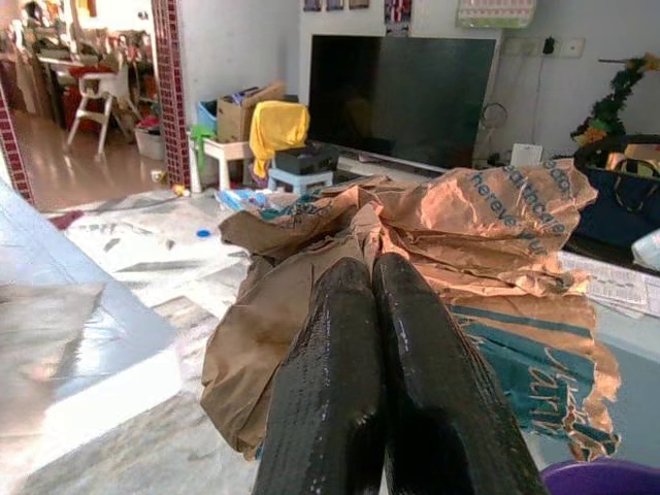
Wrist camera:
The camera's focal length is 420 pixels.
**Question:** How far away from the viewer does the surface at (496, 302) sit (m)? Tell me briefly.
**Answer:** 0.126 m.

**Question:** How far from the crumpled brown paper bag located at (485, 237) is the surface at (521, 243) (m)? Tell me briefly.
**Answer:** Roughly 0.011 m in a straight line.

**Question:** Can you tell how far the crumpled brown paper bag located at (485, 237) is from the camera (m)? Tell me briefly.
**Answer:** Maybe 0.126 m.

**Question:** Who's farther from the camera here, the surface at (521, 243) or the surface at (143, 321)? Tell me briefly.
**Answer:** The surface at (143, 321) is further away.

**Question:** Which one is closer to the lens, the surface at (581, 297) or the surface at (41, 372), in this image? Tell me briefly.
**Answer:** The surface at (581, 297) is closer.

